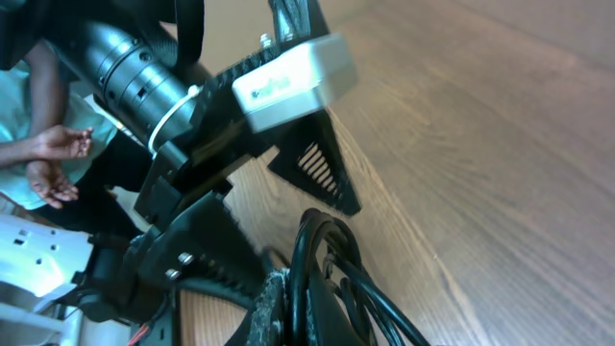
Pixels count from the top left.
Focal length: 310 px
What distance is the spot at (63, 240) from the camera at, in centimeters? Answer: 34.4 cm
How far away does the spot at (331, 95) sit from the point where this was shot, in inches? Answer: 4.6 in
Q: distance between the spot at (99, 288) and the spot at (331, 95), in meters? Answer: 0.380 m
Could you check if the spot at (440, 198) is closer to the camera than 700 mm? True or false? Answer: True
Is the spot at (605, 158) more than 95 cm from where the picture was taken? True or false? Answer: False
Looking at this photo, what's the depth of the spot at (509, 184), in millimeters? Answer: 409 mm
